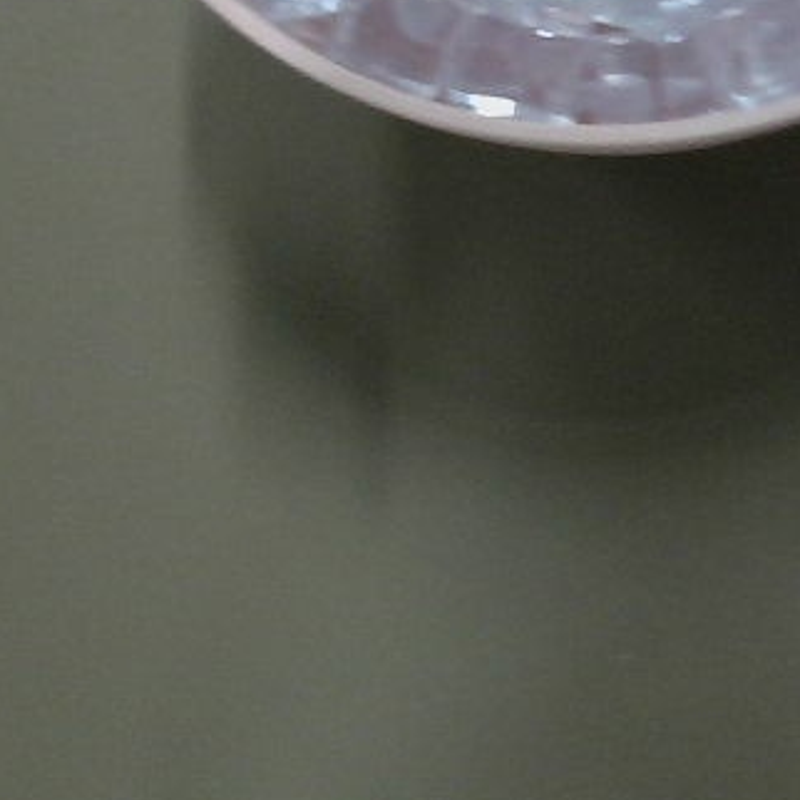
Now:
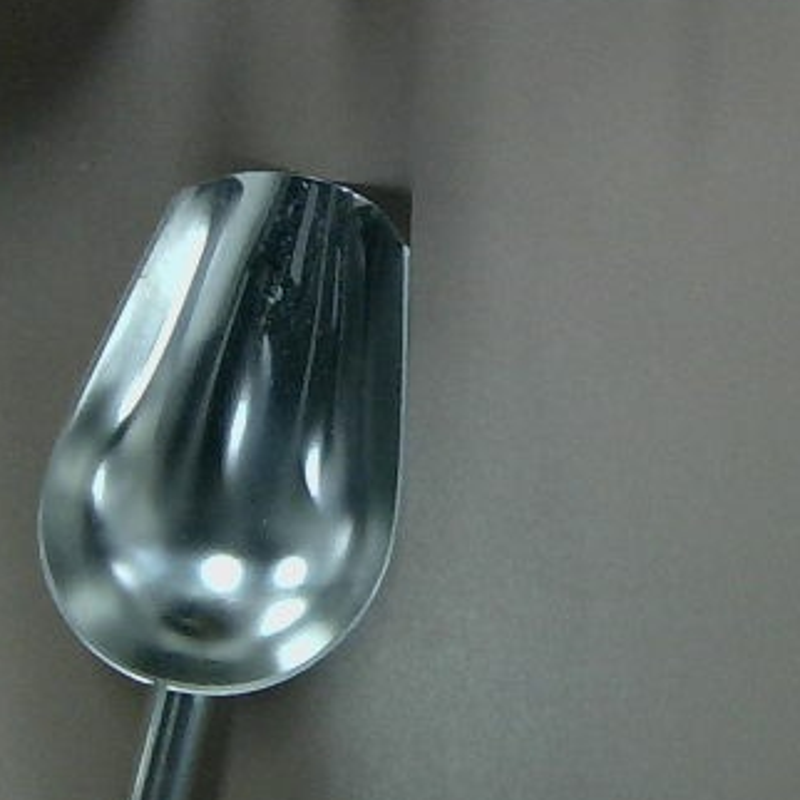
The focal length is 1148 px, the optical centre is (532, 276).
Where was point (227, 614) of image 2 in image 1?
out of view
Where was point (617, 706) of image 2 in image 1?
out of view
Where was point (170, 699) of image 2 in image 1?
out of view
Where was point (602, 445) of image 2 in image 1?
out of view
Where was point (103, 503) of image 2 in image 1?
out of view
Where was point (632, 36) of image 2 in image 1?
out of view
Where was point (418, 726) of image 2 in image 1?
out of view
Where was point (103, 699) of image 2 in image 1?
out of view
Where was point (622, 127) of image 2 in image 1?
out of view
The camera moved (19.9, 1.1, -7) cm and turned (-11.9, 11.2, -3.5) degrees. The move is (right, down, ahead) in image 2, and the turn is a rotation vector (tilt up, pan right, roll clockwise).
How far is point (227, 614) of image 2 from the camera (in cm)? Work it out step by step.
In image 1: out of view, so can't triangulate
Depth ≈ 31.8 cm
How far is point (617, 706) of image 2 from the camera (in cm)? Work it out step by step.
In image 1: out of view, so can't triangulate
Depth ≈ 36.9 cm
